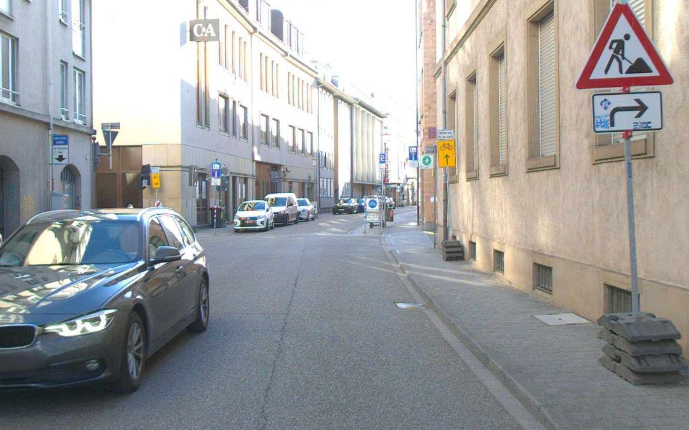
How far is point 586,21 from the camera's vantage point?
9.15 metres

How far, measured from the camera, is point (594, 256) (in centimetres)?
916

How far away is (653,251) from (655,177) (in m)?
0.70

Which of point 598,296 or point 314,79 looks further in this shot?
point 314,79

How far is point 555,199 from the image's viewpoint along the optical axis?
10.6 meters

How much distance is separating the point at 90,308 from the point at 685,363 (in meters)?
5.00

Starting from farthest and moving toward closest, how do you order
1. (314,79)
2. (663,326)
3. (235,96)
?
1. (314,79)
2. (235,96)
3. (663,326)

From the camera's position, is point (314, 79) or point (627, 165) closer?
point (627, 165)

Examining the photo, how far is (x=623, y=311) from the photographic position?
8.53 meters

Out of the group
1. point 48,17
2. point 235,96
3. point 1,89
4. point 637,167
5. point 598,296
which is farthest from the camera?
point 235,96

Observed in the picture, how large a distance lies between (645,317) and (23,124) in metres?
15.4

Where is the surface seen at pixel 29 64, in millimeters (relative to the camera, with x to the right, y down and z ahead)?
(-7814, -3562, 18581)

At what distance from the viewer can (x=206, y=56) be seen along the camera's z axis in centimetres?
3960

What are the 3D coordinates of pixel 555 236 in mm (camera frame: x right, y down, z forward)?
(2925, 276, 10584)

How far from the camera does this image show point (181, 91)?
35.1 meters

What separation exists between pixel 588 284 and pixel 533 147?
9.81 ft

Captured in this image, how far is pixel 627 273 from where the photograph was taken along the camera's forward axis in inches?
321

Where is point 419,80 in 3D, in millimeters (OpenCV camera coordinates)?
(3919, -6686, 39568)

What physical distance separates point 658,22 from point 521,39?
16.7ft

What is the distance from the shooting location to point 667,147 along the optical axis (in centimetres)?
663

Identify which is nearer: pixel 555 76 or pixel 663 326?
pixel 663 326

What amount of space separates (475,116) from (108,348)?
13081 millimetres

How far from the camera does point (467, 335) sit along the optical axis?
8.55 meters
